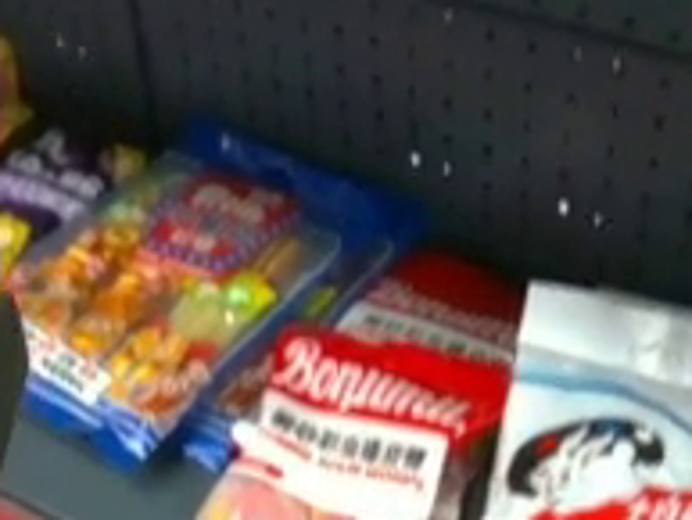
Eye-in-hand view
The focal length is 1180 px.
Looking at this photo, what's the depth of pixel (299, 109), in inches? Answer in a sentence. The camera is separated from pixel (299, 109) by 30 in.
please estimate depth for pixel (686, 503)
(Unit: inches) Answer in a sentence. Pixel (686, 503) sits 20 in from the camera.
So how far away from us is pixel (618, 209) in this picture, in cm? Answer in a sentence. The camera is separated from pixel (618, 209) by 66 cm.
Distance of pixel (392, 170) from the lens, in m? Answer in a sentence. Looking through the camera, pixel (392, 170) is about 0.74 m away.
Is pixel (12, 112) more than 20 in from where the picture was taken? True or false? true
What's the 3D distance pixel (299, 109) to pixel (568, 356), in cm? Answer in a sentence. In the real scene, pixel (299, 109) and pixel (568, 356) are separated by 26 cm, point to point.
